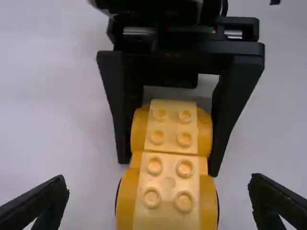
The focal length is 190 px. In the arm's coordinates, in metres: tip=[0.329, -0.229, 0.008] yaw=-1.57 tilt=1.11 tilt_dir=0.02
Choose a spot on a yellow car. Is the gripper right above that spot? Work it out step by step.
Yellow car: pixel (167, 187)
Where the gripper would land: (159, 189)
Error right in the image ≈ 0.005 m
Error up in the image ≈ 0.001 m
Image right, in the arm's axes = (cos(yaw), sin(yaw)) = (cos(-1.57), sin(-1.57)) = (0.001, -1.000)
Image up, in the arm's axes = (-sin(yaw), cos(yaw)) = (1.000, 0.001)
Move = error right × image right + error up × image up = 0.005 × (0.001, -1.000) + 0.001 × (1.000, 0.001) = (0.001, -0.005) m
Goal = tip + move = (0.329, -0.229) + (0.001, -0.005) = (0.330, -0.234) m
Length of the move = √(0.001² + (-0.005)²) = 0.005 m
Lined up (within 0.02 m)? 0.005 < 0.02, so yes
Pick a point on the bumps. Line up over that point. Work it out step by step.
Bumps: pixel (185, 169)
Where the gripper would land: (159, 189)
Error right in the image ≈ 0.015 m
Error up in the image ≈ 0.011 m
Image right, in the arm's axes = (cos(yaw), sin(yaw)) = (cos(-1.57), sin(-1.57)) = (0.001, -1.000)
Image up, in the arm's axes = (-sin(yaw), cos(yaw)) = (1.000, 0.001)
Move = error right × image right + error up × image up = 0.015 × (0.001, -1.000) + 0.011 × (1.000, 0.001) = (0.011, -0.015) m
Goal = tip + move = (0.329, -0.229) + (0.011, -0.015) = (0.340, -0.244) m
Length of the move = √(0.011² + (-0.015)²) = 0.019 m
Lined up before the move (within 0.02 m)? 0.019 < 0.02, so yes
